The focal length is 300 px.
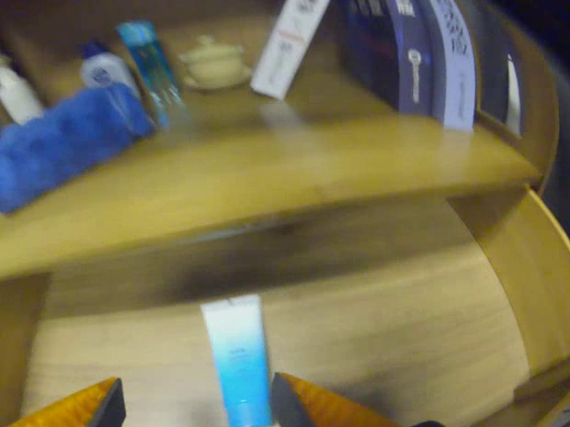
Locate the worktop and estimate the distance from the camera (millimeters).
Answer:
[246, 184], 190 millimeters

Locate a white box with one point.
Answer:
[298,23]

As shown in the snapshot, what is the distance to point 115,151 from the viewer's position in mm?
235

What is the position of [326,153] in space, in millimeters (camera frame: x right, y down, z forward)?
(32, -50, 216)

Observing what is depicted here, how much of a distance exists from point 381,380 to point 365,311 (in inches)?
2.79

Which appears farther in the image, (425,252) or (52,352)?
(425,252)

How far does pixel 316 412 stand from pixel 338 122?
247 mm

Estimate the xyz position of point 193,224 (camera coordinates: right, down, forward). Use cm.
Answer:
(-5.1, 0.7, 16.3)

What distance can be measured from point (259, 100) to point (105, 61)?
0.682ft

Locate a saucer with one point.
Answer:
(215, 86)

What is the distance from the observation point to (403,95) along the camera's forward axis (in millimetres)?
252

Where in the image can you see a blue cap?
(94, 50)

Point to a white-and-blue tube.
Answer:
(238,363)

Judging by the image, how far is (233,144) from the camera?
23.3 cm

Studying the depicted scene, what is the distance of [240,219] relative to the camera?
6.55 inches

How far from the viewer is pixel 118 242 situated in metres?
0.153

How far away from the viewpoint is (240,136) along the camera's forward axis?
0.244m

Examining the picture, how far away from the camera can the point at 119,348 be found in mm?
211

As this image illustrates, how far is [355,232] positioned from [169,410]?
0.262 metres

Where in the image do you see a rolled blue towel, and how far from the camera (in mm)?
(58, 147), 191 mm

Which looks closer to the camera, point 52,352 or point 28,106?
point 52,352

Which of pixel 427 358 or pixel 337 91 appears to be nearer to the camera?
pixel 427 358

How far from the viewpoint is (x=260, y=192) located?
0.183 m
